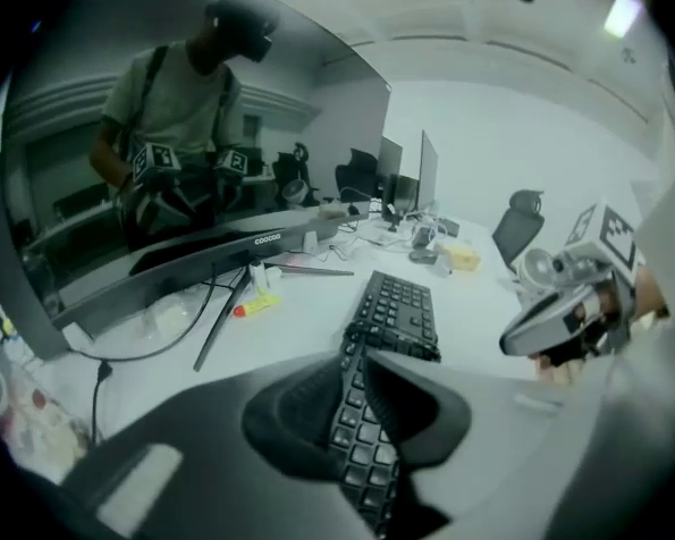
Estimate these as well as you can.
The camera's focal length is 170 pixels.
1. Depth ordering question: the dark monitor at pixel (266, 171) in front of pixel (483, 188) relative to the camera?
yes
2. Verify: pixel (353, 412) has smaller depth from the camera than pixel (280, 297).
yes
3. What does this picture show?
A fisheye view of a white office desk with electronics and cables on it, seen from a gripper, with a person wearing a headset reflected in a dark screen.
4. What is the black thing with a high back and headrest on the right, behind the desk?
An office chair.
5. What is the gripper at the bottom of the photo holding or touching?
It has a black keyboard between its jaws.
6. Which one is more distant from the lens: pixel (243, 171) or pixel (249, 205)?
Pixel (249, 205) sits farther back.
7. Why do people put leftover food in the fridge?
The cold slows the growth of germs, so the food stays safe to eat for longer.
